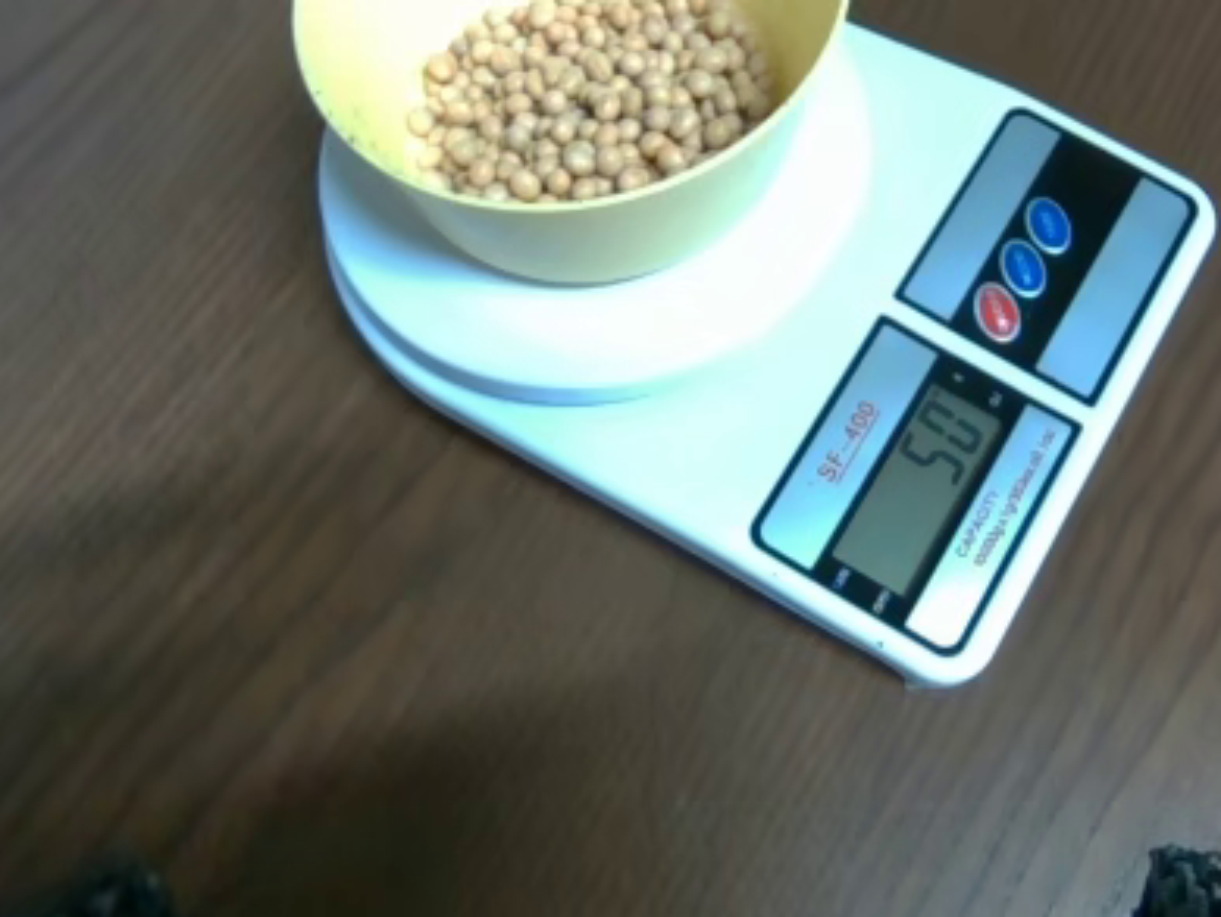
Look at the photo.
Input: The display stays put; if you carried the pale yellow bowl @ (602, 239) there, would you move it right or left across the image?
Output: right
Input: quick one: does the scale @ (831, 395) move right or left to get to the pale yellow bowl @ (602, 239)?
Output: left
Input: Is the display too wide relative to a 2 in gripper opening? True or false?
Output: false
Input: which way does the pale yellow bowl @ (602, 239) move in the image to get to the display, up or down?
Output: down
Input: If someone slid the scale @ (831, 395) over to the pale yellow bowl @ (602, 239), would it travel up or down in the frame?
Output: up
